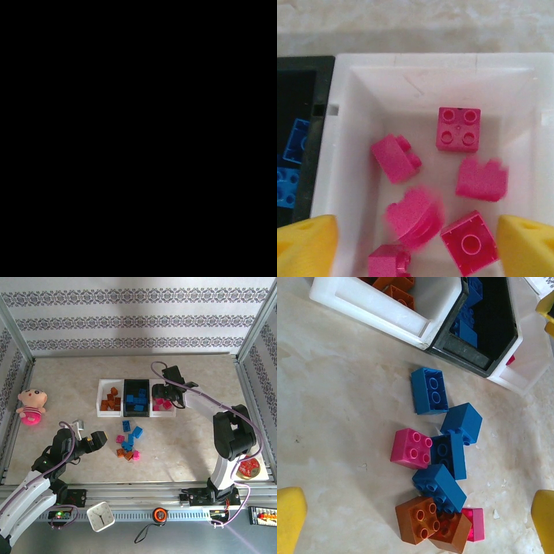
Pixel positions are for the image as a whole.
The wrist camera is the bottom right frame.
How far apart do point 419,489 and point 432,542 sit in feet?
0.179

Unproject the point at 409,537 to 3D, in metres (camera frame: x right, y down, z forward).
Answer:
(-0.005, 0.105, 0.194)

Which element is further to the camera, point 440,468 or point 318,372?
point 440,468

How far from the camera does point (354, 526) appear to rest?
0.587ft

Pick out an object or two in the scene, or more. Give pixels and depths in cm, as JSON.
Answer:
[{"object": "overlapping orange-brown brick", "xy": [419, 525], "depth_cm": 19.7}, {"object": "single blue brick", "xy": [429, 389], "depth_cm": 24.8}]

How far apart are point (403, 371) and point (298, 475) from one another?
14.8 centimetres

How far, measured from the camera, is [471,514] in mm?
232

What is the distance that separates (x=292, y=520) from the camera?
85mm

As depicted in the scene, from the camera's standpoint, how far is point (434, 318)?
8.95 inches

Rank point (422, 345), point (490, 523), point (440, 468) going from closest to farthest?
point (440, 468) < point (422, 345) < point (490, 523)

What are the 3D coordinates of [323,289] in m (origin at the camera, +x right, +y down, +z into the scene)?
(-0.068, -0.093, 0.167)

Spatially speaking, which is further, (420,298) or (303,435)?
(420,298)

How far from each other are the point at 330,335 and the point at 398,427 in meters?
0.106

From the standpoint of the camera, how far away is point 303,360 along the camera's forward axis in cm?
18.1

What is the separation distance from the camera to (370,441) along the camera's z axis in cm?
20.6

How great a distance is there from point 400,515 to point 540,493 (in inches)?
5.62

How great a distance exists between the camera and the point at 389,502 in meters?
0.205

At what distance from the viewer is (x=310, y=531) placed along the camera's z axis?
15.7cm
